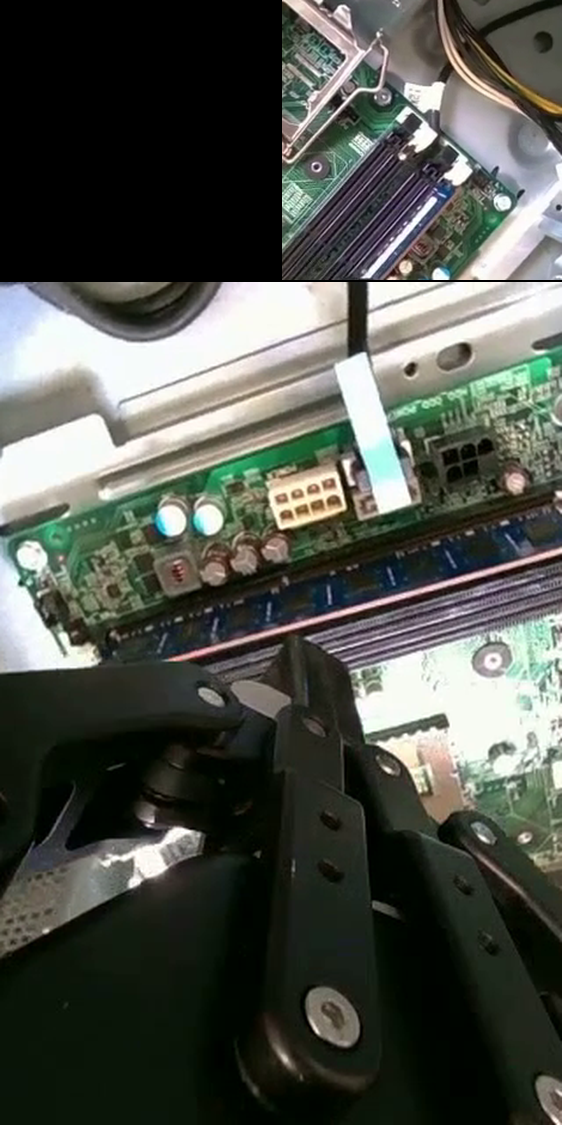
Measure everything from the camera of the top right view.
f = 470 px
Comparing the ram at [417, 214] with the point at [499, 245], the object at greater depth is the point at [499, 245].
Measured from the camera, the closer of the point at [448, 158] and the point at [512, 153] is the point at [448, 158].
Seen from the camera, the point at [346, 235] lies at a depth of 0.21 m.
